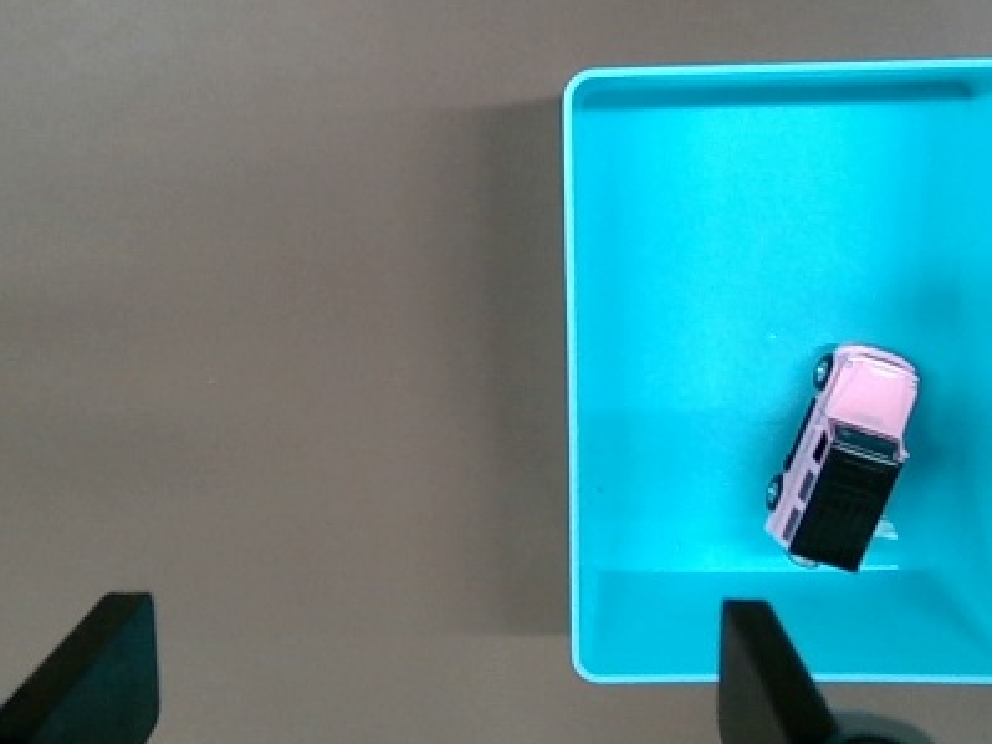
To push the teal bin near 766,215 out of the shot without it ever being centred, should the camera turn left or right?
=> left
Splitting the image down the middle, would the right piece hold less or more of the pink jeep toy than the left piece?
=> more
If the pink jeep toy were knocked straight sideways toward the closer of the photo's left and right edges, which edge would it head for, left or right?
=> right
